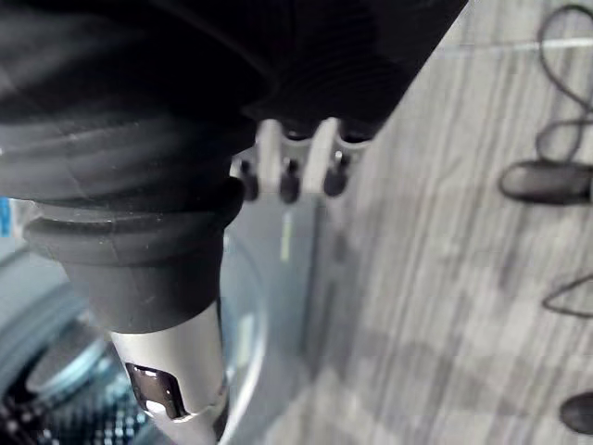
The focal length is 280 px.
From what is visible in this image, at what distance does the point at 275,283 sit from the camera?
513mm

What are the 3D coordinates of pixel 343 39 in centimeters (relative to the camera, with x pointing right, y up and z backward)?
(1.2, 4.2, -6.1)

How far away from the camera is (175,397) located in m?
0.074

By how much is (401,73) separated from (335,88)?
0.069ft

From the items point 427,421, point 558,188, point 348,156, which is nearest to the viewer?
point 348,156

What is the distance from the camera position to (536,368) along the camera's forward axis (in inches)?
19.95

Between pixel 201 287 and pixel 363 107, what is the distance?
0.071m

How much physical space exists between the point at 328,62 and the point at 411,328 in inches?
25.80

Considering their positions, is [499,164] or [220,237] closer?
[220,237]

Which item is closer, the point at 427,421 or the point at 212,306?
the point at 212,306

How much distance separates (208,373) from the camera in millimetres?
79

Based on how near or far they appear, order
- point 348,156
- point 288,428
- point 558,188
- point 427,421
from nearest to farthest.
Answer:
point 348,156 → point 558,188 → point 427,421 → point 288,428

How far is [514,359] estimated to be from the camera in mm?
524

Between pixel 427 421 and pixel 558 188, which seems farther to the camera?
pixel 427 421

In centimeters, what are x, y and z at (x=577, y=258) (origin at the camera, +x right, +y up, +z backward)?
(48.7, -4.0, -46.3)

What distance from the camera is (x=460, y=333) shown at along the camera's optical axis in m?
0.566

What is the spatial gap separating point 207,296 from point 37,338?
25.7 centimetres

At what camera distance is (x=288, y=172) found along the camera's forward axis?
0.161 m

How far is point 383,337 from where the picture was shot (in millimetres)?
648

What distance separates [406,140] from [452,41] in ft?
0.612

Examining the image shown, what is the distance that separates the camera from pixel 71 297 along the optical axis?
0.252 metres

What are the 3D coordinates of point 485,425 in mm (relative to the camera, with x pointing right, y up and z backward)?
(398, -387, -560)

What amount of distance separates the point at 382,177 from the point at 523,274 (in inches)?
12.38
